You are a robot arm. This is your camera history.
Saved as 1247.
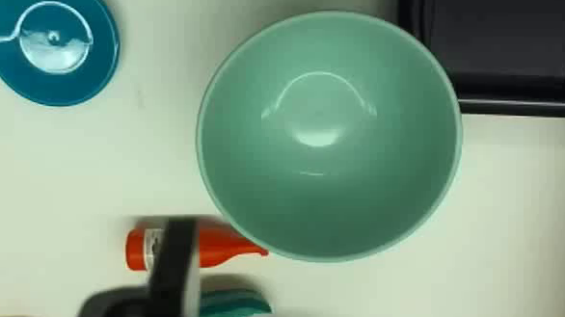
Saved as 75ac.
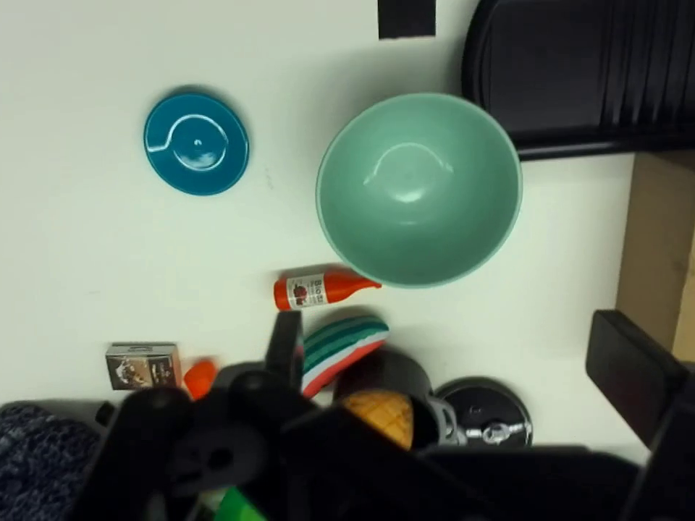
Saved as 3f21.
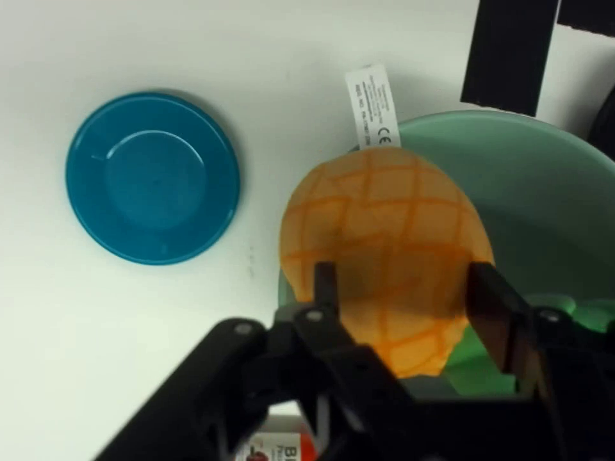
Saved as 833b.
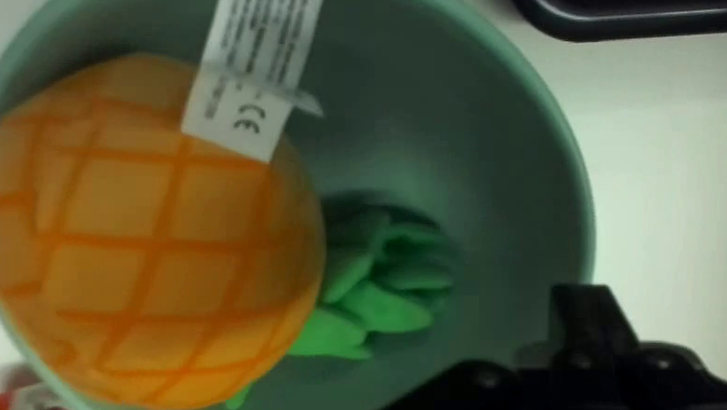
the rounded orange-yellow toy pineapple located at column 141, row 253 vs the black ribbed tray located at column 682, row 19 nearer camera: The rounded orange-yellow toy pineapple.
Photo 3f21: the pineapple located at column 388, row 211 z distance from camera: 0.17 metres.
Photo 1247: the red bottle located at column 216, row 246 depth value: 0.54 metres.
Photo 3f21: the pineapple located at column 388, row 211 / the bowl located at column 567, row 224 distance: 0.14 metres.
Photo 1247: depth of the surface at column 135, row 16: 0.50 metres.
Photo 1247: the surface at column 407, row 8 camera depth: 0.48 metres.
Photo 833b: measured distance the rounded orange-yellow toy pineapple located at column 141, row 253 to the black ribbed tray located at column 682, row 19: 0.22 metres.
